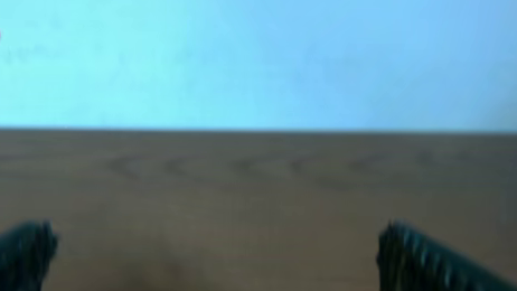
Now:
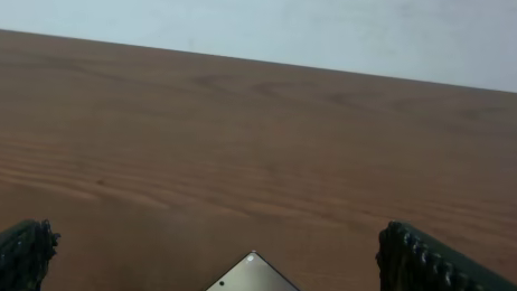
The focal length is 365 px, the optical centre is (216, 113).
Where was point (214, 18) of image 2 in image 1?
[122, 97]
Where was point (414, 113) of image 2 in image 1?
[310, 174]
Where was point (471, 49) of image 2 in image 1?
[359, 101]
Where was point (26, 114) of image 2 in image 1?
out of view
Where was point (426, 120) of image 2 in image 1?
[320, 180]
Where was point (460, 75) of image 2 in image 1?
[353, 123]
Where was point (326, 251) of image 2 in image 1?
out of view
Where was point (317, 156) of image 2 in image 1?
[217, 243]
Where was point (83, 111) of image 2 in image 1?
out of view
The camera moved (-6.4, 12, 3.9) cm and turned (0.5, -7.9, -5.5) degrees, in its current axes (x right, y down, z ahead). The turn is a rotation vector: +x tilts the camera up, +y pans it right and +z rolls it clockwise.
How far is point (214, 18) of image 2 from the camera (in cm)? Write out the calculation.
In image 1: (122, 97)
Lens distortion: small
With the camera's turn undone = (122, 97) rotated by (-0.5, 7.9, 5.5) degrees = (176, 94)
Parallax in y = 94 - 18 = 76 px
Pixels from centre = 94 - 113 = -19 px
Depth = (focal length × move down - pixels from centre × move ahead) / parallax = (365 × 12 - (-19) × 3.9) / 76 = (4380 - (-74.1)) / 76 = 4454.1 / 76 = 58.6 cm
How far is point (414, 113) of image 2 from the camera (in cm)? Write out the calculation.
In image 1: (310, 174)
Lens distortion: small
With the camera's turn undone = (310, 174) rotated by (-0.5, 7.9, 5.5) degrees = (359, 192)
Parallax in y = 192 - 113 = 79 px
Pixels from centre = 192 - 113 = 79 px
Depth = (focal length × move down - pixels from centre × move ahead) / parallax = (365 × 12 - 79 × 3.9) / 79 = (4380 - 308.1) / 79 = 4071.9 / 79 = 51.5 cm
